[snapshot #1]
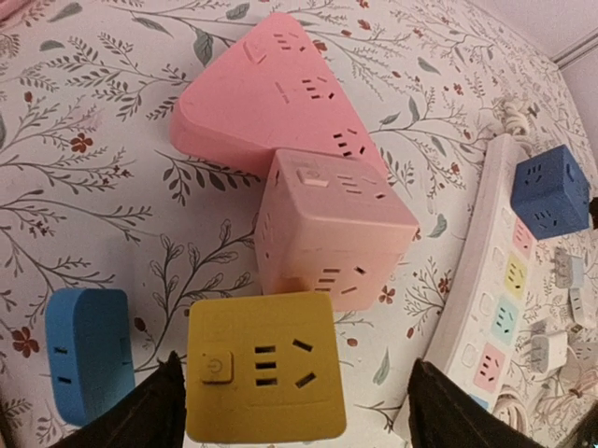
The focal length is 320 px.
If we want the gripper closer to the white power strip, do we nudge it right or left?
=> right
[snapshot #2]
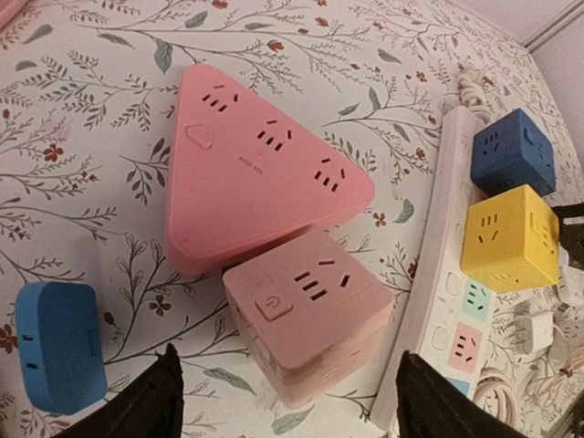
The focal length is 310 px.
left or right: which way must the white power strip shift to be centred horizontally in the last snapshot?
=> left
